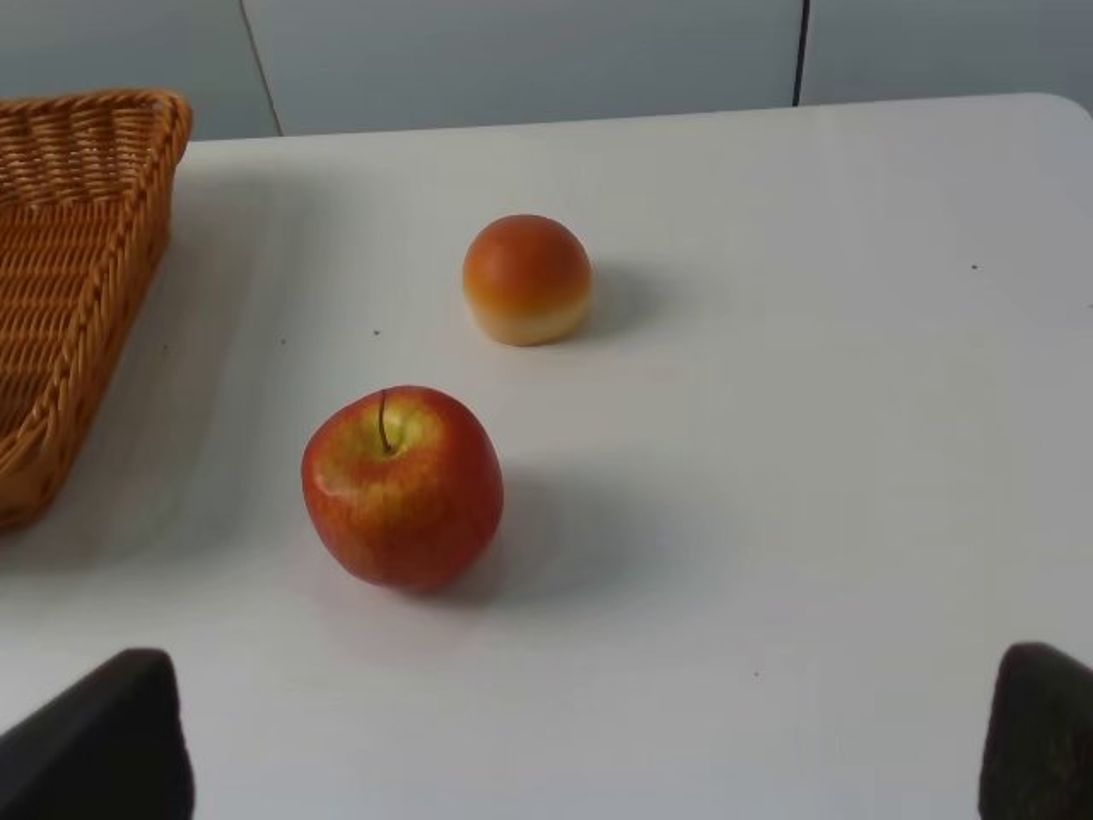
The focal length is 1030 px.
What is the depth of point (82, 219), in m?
0.60
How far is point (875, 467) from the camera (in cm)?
46.2
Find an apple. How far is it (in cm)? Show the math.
Location: (400, 470)
Edges: (360, 400), (450, 580)
Apparent span = √((450 - 360)² + (580 - 400)²) = 201 px
Physical span ≈ 8.2 cm
Depth = focal length × physical span / apparent span = 1030 × 8.2 / 201 = 42.0 cm
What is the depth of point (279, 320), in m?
0.56
